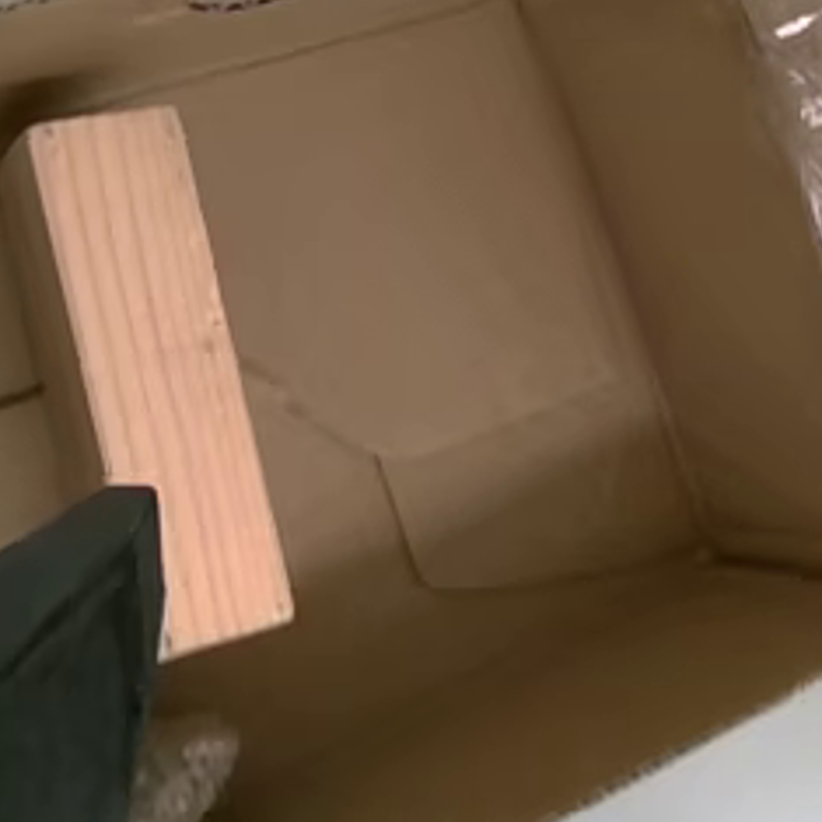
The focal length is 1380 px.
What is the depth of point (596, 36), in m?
0.406
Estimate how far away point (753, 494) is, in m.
0.413
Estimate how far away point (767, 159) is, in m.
0.354
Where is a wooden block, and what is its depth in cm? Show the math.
Location: (99, 187)
Opposite edges: (79, 120), (203, 644)
Size in pixels = √((203 - 79)² + (644 - 120)²) = 538 px
Actual size ≈ 12.3 cm
Distance = focal length · actual size / size in pixels = 1380 · 12.3 / 538 = 31.6 cm
